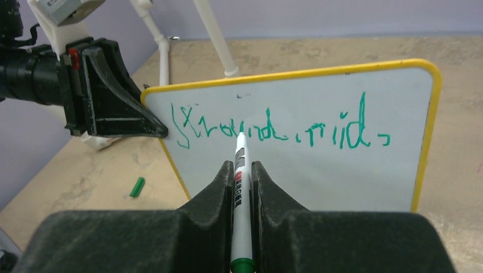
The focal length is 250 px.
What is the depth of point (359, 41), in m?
0.553
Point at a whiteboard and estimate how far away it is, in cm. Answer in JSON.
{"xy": [336, 122], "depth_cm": 23.3}
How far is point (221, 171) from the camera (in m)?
0.142
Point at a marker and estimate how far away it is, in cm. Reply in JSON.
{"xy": [240, 224], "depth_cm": 9.9}
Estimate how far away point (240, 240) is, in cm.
9.0
